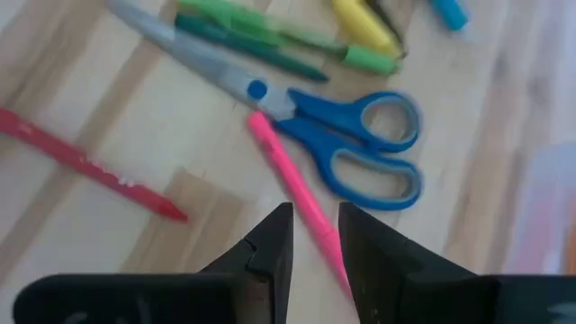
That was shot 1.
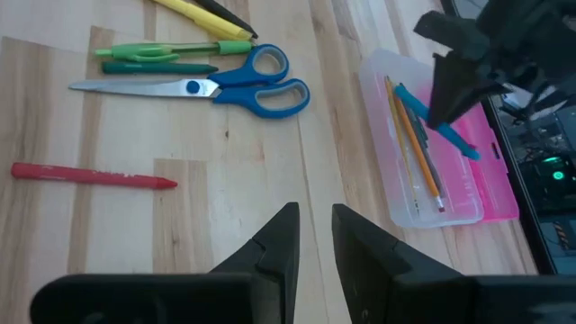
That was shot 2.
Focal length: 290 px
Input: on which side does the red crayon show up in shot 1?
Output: left
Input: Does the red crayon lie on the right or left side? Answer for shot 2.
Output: left
